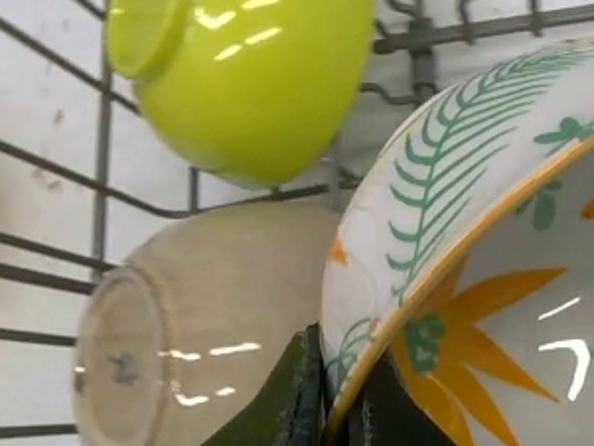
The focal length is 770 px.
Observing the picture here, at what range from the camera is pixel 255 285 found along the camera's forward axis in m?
0.222

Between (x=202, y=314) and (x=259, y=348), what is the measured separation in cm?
1.9

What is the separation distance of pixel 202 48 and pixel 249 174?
0.158 ft

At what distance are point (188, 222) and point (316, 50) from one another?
7.0 centimetres

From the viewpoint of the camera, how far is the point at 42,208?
41.0 centimetres

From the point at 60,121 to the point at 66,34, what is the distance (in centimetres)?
5.0

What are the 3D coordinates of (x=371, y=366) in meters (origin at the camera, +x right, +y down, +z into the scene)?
(0.011, 0.021, 0.111)

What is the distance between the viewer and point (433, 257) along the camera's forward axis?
0.348ft

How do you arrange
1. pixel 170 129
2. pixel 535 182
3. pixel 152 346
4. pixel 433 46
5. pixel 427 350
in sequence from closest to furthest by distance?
pixel 535 182 → pixel 427 350 → pixel 152 346 → pixel 170 129 → pixel 433 46

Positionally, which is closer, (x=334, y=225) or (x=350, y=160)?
(x=334, y=225)

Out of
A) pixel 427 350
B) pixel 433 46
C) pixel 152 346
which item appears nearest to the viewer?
pixel 427 350

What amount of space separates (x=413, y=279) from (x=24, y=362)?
325 mm

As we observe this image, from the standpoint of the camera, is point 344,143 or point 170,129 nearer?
point 170,129

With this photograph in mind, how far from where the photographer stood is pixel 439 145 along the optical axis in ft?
0.398

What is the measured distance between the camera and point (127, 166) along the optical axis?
1.304 feet

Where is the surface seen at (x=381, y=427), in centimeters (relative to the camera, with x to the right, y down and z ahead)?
(1.1, 2.6, 9.6)

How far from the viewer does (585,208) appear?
16.6 centimetres

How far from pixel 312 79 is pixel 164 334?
0.319ft

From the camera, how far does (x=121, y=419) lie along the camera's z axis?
227mm

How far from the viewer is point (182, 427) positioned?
0.215 m

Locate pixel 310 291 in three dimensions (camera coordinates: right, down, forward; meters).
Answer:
(0.004, 0.020, 0.224)

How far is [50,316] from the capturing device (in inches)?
15.43
